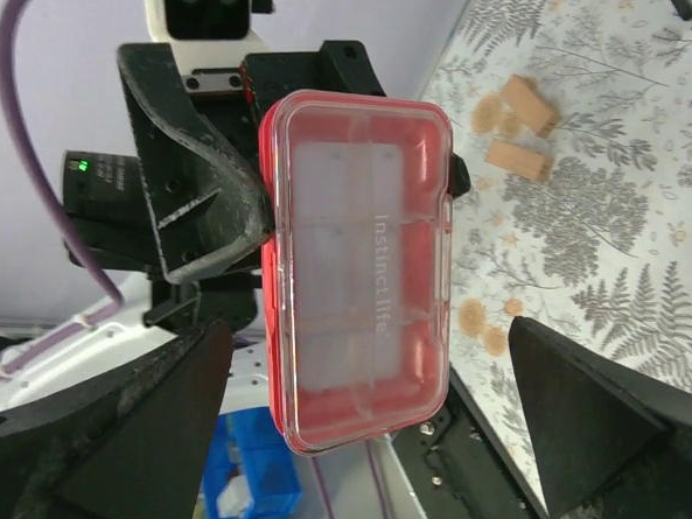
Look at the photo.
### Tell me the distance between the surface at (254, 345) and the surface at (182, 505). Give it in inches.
15.8

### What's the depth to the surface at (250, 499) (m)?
0.756

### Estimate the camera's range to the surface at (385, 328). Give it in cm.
17.7

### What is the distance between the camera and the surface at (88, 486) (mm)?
76

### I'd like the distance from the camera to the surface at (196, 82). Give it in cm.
23.8

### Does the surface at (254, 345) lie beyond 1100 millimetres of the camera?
no

